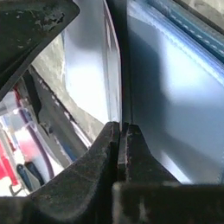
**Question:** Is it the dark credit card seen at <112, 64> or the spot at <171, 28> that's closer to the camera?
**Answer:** The spot at <171, 28>.

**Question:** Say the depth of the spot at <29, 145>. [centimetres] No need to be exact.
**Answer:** 73 cm.

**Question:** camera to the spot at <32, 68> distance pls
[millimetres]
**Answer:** 389 mm.

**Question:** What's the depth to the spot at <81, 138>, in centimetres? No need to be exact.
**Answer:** 32 cm.

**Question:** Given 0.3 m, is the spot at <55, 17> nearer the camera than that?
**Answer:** Yes.

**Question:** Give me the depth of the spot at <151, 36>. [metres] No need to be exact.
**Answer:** 0.13 m.

